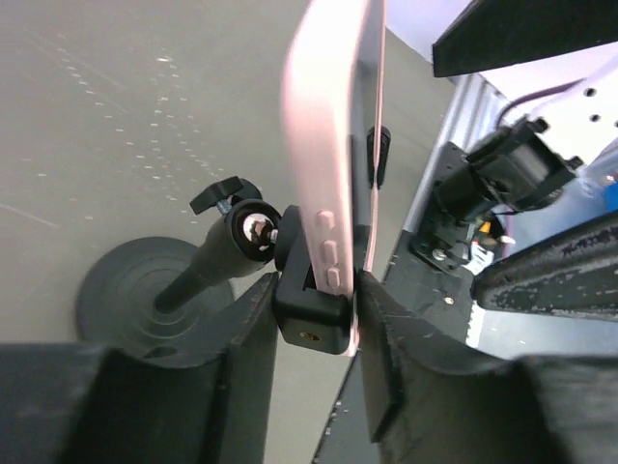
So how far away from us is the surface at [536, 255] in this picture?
Approx. 2.9 inches.

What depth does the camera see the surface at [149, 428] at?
Approx. 1.8 inches.

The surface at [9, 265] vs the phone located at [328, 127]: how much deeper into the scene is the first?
Approx. 7.3 inches.

